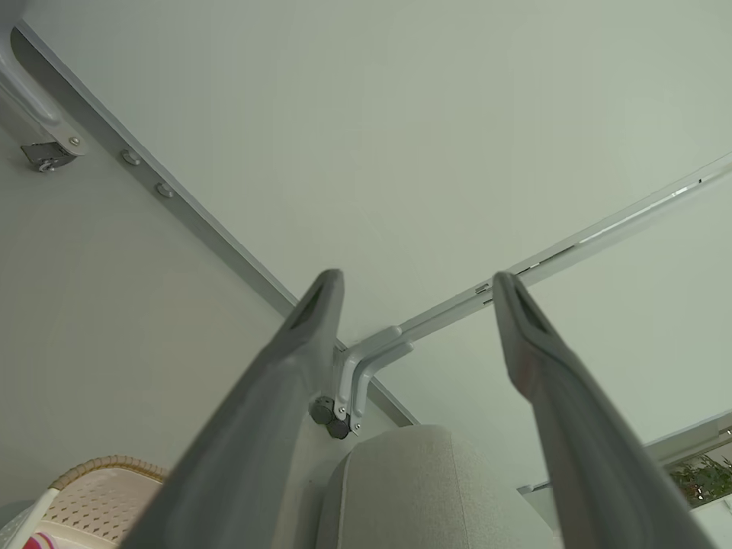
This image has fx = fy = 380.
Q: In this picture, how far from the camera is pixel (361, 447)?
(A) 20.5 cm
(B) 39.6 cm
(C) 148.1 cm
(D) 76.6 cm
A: (D) 76.6 cm
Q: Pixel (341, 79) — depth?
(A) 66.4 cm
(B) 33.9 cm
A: (A) 66.4 cm
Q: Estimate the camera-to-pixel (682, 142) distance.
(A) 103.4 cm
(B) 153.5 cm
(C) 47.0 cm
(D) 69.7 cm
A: (D) 69.7 cm
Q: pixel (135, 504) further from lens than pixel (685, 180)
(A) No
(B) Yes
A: (A) No
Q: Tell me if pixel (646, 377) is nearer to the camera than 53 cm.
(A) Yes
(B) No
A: (B) No
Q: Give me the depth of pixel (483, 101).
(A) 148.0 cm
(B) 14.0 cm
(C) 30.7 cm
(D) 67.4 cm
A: (D) 67.4 cm
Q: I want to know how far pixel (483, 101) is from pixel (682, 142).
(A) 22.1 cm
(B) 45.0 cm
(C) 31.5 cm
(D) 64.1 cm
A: (B) 45.0 cm
